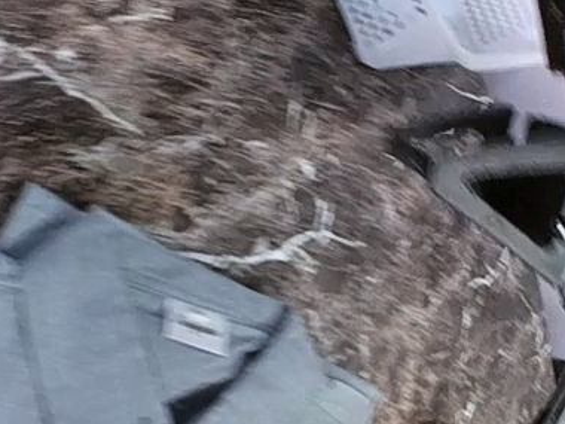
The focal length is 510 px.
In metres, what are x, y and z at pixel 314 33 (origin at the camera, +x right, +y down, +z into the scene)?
(0.030, -0.147, 0.408)

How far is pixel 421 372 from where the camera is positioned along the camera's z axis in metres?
0.416

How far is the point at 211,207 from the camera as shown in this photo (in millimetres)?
304

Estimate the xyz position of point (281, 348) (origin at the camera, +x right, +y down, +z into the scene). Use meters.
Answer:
(0.001, 0.072, 0.265)

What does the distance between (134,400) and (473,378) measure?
15.13 inches

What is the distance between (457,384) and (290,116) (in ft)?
0.969

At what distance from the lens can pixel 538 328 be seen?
61.3cm

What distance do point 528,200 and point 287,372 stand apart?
148mm

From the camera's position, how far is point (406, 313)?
0.415 metres

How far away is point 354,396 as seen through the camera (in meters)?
0.299

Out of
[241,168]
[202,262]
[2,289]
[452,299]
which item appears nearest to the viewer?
[2,289]

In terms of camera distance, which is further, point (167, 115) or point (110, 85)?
point (167, 115)

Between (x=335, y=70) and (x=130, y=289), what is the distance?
0.269 meters

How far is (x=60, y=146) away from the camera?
0.248 metres

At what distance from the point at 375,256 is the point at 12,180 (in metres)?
0.273

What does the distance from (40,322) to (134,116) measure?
13.7cm

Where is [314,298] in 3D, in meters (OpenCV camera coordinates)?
(0.022, 0.059, 0.347)

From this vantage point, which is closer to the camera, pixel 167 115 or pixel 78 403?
pixel 78 403

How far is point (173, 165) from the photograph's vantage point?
0.292 m

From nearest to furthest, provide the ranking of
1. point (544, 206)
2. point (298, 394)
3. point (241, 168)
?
1. point (544, 206)
2. point (298, 394)
3. point (241, 168)

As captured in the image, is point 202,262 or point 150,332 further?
point 202,262

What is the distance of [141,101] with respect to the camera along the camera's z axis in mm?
286

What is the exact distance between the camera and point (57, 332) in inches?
7.57
